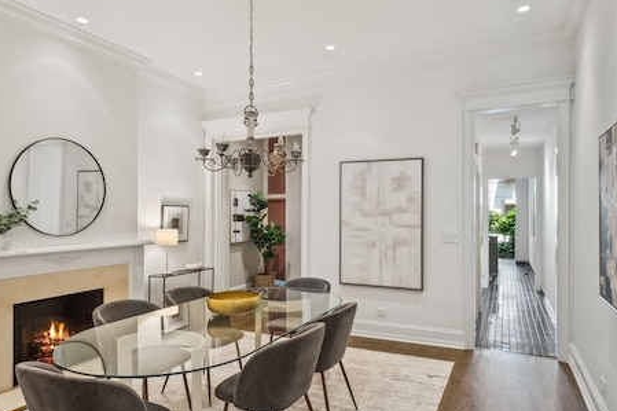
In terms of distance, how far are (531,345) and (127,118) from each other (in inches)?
191

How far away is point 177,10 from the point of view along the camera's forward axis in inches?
148

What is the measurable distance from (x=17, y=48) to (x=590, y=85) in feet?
14.7

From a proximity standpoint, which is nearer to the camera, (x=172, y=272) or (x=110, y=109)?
(x=110, y=109)

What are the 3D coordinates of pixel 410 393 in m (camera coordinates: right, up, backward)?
(0.77, -1.43, -3.28)

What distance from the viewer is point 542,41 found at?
13.8 feet

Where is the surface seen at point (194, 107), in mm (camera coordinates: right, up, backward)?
(-1518, 1290, -5966)

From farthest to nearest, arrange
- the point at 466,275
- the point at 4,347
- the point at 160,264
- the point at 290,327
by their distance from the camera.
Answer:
1. the point at 160,264
2. the point at 466,275
3. the point at 4,347
4. the point at 290,327

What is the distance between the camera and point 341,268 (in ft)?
16.6

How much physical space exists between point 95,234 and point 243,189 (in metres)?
3.66

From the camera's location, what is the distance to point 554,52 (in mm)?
4174

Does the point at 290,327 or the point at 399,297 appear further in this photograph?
the point at 399,297

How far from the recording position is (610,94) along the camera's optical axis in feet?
8.49

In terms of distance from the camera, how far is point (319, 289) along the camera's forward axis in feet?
12.8

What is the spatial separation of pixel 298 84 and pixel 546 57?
2647 millimetres

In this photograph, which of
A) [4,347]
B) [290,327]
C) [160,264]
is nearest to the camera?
[290,327]

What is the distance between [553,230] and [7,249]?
6674 millimetres

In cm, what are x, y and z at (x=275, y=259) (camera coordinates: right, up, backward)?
(-63, -104, -842)

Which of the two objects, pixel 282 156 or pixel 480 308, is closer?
pixel 282 156

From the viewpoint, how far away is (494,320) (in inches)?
223

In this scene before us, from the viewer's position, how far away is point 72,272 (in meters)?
3.99

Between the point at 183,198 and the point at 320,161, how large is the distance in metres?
1.86

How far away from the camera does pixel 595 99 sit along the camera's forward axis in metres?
3.02
